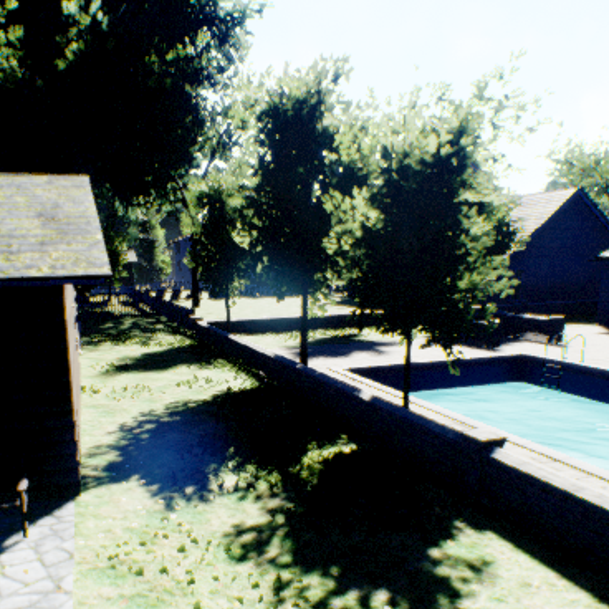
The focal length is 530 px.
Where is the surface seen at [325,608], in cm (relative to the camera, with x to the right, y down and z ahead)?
(20, 320, 530)

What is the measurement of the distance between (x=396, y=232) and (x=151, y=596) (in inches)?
311

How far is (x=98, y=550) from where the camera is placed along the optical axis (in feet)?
20.1

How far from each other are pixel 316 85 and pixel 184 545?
13084 mm

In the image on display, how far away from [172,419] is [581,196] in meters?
33.9

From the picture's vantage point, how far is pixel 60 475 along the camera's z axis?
754cm

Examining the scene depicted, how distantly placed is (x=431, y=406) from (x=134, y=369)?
400 inches

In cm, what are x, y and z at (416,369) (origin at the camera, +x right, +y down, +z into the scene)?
(377, 243, 1934)

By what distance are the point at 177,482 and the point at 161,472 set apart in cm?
56

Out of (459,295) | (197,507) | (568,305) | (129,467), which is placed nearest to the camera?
(197,507)

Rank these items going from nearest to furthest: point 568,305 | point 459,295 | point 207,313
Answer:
point 459,295
point 568,305
point 207,313

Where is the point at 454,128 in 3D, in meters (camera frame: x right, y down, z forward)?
(2.74, -3.28, 11.24)

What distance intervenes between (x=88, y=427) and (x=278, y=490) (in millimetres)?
5411

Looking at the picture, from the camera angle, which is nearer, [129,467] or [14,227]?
[14,227]

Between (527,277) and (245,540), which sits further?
(527,277)

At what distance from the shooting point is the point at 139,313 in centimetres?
4057

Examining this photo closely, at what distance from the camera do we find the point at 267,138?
16587mm

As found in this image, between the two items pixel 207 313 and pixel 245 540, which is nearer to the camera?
pixel 245 540

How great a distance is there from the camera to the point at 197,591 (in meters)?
5.43

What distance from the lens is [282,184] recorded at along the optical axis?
1479 centimetres

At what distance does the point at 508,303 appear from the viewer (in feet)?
120

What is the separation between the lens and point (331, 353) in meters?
21.5

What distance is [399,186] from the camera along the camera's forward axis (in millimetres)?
10994
